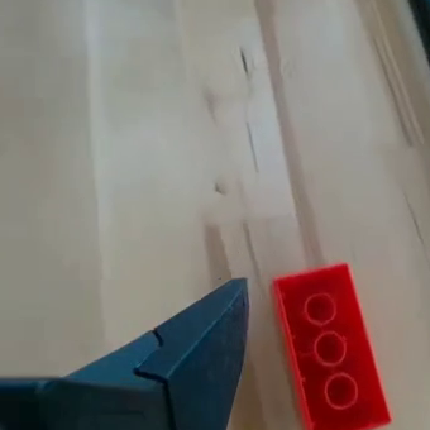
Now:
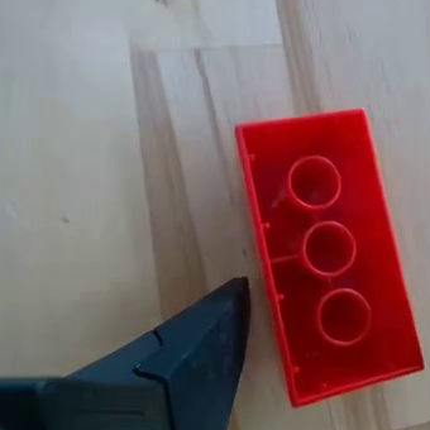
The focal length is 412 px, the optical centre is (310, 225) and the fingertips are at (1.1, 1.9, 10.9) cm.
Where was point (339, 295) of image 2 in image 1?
[338, 378]
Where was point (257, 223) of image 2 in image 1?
[287, 333]
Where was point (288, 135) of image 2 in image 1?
[304, 281]
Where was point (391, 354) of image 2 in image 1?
[370, 414]
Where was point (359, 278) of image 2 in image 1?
[349, 367]
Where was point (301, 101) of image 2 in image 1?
[309, 251]
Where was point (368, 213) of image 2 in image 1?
[353, 326]
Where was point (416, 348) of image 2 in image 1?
[385, 410]
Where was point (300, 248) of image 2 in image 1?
[313, 348]
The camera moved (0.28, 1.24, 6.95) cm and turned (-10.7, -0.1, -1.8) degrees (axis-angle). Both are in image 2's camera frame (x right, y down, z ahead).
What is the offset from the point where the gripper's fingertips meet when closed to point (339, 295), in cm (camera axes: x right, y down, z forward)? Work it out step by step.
In image 1: (338, 378)
Lens distortion: small
Without the rotation = (338, 378) rotated by (10.7, 0.1, 1.8) degrees = (334, 296)
Disparity in x = 334 - 339 = -5 px, too small to triangulate
Depth: about 9.4 cm
Right of the camera = (x - centre x) * depth / focal length = (339 - 310) * 9.4 / 412 = 0.7 cm
Down from the camera = (y - centre y) * depth / focal length = (295 - 225) * 9.4 / 412 = 1.6 cm
Offset = (right, down, depth) - fingertips = (0.7, 1.6, 9.4) - (1.1, 1.9, 10.9) = (-0.4, -0.3, -1.5) cm
Between the fingers? yes
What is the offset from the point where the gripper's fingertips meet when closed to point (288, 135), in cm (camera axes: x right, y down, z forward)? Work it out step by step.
In image 1: (304, 281)
Lens distortion: small
Without the rotation = (304, 281) rotated by (10.7, 0.1, 1.8) degrees = (304, 204)
Disparity in y = 204 - 135 = 69 px
Pixels from centre = 204 - 225 = -21 px
Depth = (focal length * move down - pixels from centre * move ahead) / disparity = (412 * 1.24 - (-21) * 6.95) / 69 = (510.88 - (-145.95)) / 69 = 656.83 / 69 = 9.5 cm
Right of the camera = (x - centre x) * depth / focal length = (288 - 310) * 9.5 / 412 = -0.5 cm
Down from the camera = (y - centre y) * depth / focal length = (135 - 225) * 9.5 / 412 = -2.1 cm
Offset = (right, down, depth) - fingertips = (-0.5, -2.1, 9.5) - (1.1, 1.9, 10.9) = (-1.6, -4.0, -1.4) cm
Between the fingers? no
